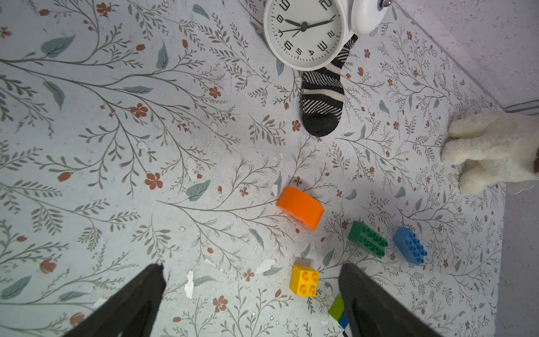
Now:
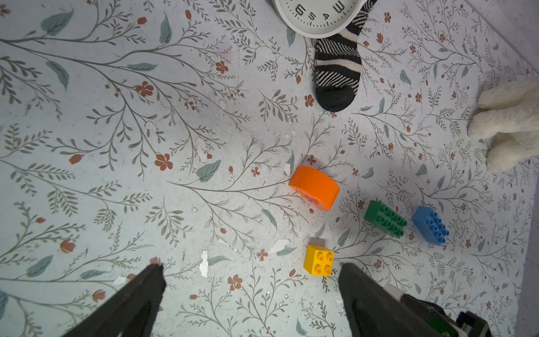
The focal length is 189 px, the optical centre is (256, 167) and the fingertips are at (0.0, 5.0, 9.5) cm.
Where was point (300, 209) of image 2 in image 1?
[287, 229]
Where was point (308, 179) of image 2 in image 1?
[294, 200]
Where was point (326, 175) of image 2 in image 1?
[311, 197]
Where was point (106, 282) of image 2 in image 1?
[86, 305]
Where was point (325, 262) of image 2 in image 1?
[310, 283]
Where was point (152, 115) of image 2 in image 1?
[145, 135]
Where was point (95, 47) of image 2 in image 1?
[92, 69]
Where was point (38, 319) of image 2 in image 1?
out of view
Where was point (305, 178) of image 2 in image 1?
[292, 198]
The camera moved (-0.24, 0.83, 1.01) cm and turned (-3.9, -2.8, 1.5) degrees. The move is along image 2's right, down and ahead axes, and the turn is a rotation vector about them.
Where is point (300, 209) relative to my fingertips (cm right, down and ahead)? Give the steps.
In image 1: (287, 229)
Lens distortion: small
Without the rotation = (287, 229) rotated by (3.9, 2.8, -1.5) degrees = (297, 215)
Parallax in y = 215 - 209 = 6 px, too small to triangulate
Depth ~ 26.7 cm
Right of the camera ~ 6.2 cm
Down from the camera ~ 5.7 cm
From the fingertips = (right, down, depth) - fingertips = (6.2, 5.7, 26.7) - (0.0, 5.0, 9.5) = (6.2, 0.7, 17.2) cm
Between the fingers? no
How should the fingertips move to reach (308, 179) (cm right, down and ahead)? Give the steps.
In image 1: (294, 200)
Lens distortion: small
Without the rotation = (294, 200) rotated by (3.9, 2.8, -1.5) degrees = (304, 186)
Parallax in y = 186 - 179 = 7 px, too small to triangulate
Depth ~ 23.9 cm
Right of the camera = (x - centre x) * depth / focal length = (308 - 256) * 23.9 / 189 = 6.6 cm
Down from the camera = (y - centre y) * depth / focal length = (179 - 167) * 23.9 / 189 = 1.5 cm
From the fingertips = (right, down, depth) - fingertips = (6.6, 1.5, 23.9) - (0.0, 5.0, 9.5) = (6.6, -3.5, 14.4) cm
Between the fingers? no
